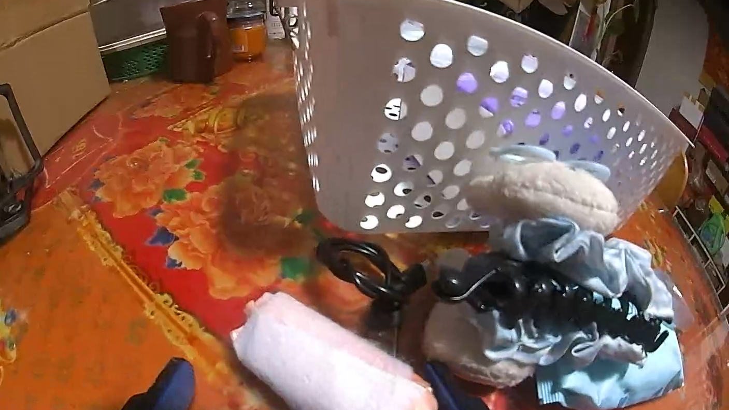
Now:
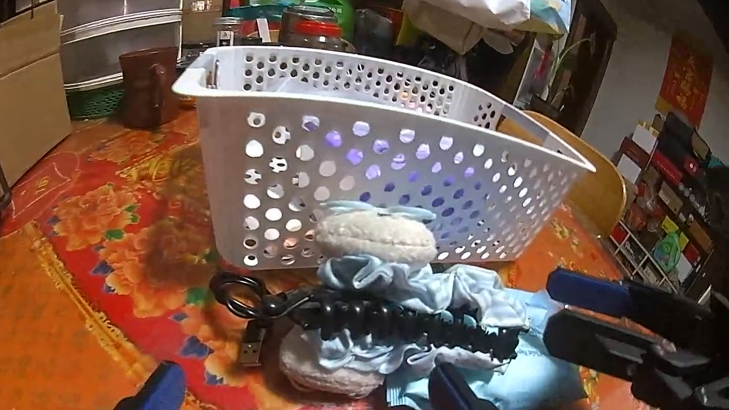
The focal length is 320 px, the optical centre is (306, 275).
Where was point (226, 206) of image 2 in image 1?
[348, 149]
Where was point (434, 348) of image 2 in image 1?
[599, 338]
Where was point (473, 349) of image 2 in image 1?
[630, 340]
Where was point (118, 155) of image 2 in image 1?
[167, 109]
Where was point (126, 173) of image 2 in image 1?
[181, 126]
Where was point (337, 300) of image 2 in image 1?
[523, 276]
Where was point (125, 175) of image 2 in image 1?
[180, 129]
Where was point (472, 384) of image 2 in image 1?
[610, 378]
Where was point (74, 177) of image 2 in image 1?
[117, 136]
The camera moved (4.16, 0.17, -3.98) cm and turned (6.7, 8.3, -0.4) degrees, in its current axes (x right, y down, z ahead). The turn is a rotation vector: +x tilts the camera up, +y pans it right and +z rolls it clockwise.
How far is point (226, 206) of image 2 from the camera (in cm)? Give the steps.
Same point in image 1: (348, 149)
Lens distortion: too large to triangulate
Depth by eye ≈ 16.1 cm
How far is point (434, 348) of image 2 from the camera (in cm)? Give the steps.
Same point in image 1: (599, 338)
Lens distortion: too large to triangulate
Depth by eye ≈ 13.3 cm
